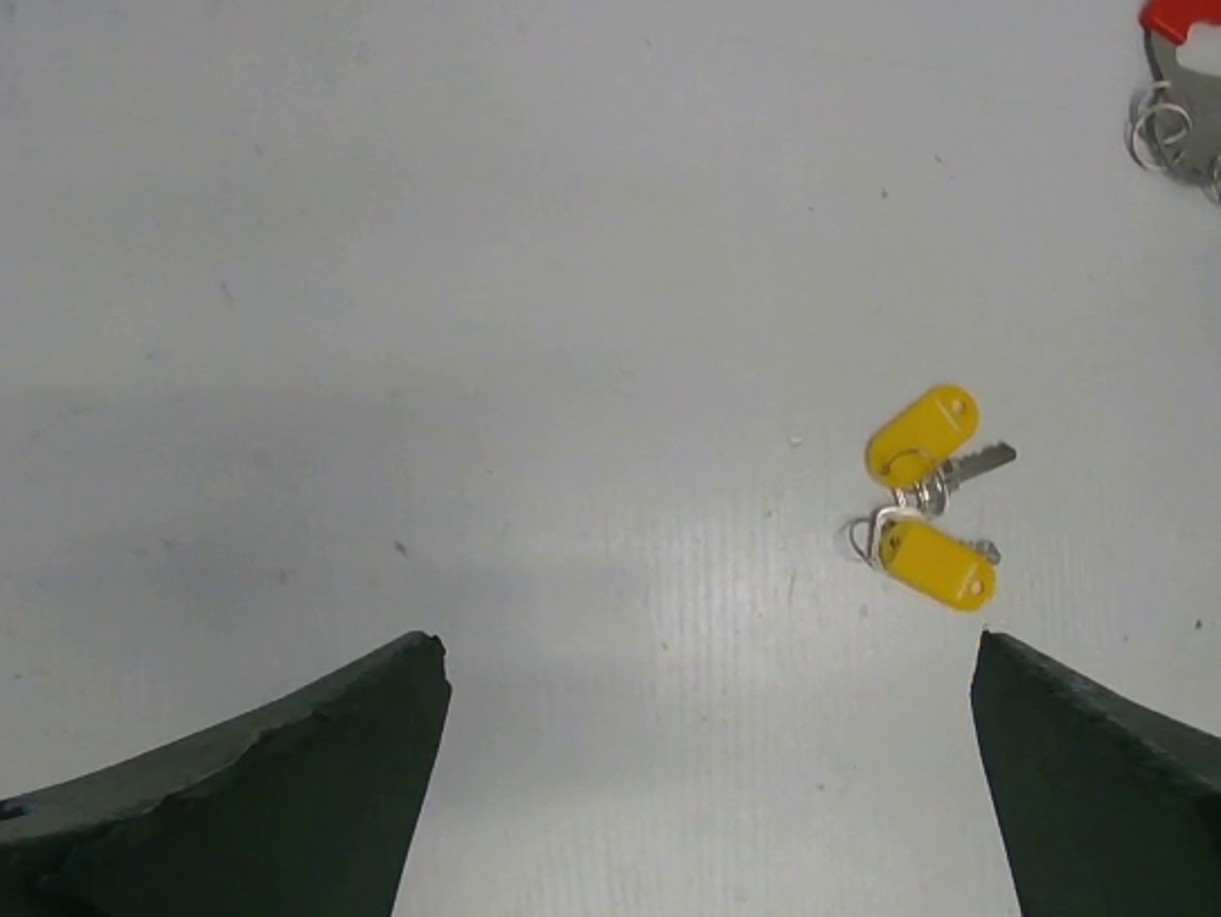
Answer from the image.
Q1. Would the yellow key at <938, 424> make it through a 0.01 m-wide passage? Answer in JSON.
A1. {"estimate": false}

Q2. Range to the yellow key at <938, 424>, in meters? Answer in JSON.
A2. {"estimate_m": 0.320}

